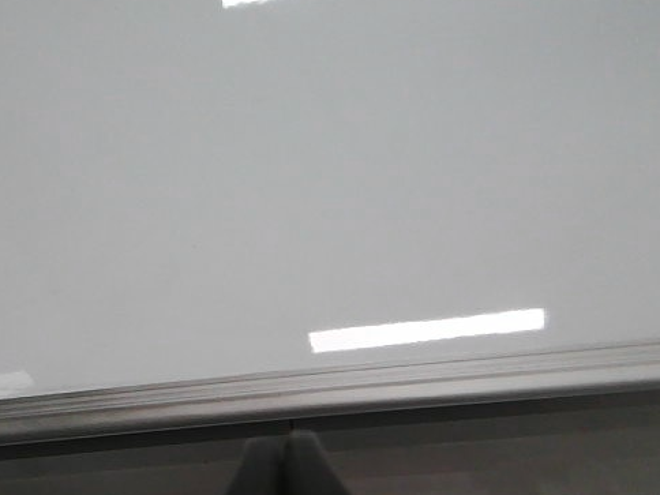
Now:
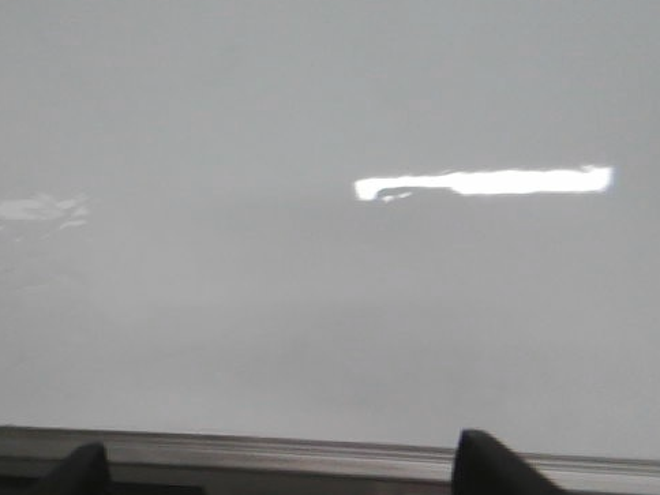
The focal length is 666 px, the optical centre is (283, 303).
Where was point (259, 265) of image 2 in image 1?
[119, 191]
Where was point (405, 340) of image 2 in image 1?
[278, 252]
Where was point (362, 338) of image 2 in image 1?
[232, 257]
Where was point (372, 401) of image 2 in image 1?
[249, 326]
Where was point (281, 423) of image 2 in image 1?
[149, 366]
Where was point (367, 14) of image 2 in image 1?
out of view
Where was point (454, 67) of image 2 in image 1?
out of view
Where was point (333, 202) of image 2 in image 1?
[192, 118]
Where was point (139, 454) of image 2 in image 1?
out of view
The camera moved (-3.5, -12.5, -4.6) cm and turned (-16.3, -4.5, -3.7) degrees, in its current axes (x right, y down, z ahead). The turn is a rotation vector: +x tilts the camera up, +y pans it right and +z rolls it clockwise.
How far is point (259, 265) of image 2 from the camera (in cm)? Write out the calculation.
In image 1: (119, 191)
Lens distortion: small
With the camera's turn undone = (119, 191) rotated by (16.3, 4.5, 3.7) degrees = (175, -26)
Shift in y = -26 - 265 = -291 px
Pixels from centre = -26 - 303 = -329 px
Depth = (focal length * move down - pixels from centre * move ahead) / shift = (666 * (-12.5) - (-329) * (-4.6)) / (-291) = (-8325 - 1513.4) / (-291) = -9838.4 / (-291) = 33.8 cm
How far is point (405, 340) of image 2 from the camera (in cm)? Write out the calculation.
In image 1: (278, 252)
Lens distortion: small
With the camera's turn undone = (278, 252) rotated by (16.3, 4.5, 3.7) degrees = (342, 53)
Shift in y = 53 - 340 = -287 px
Pixels from centre = 53 - 303 = -250 px
Depth = (focal length * move down - pixels from centre * move ahead) / shift = (666 * (-12.5) - (-250) * (-4.6)) / (-287) = (-8325 - 1150) / (-287) = -9475 / (-287) = 33.0 cm
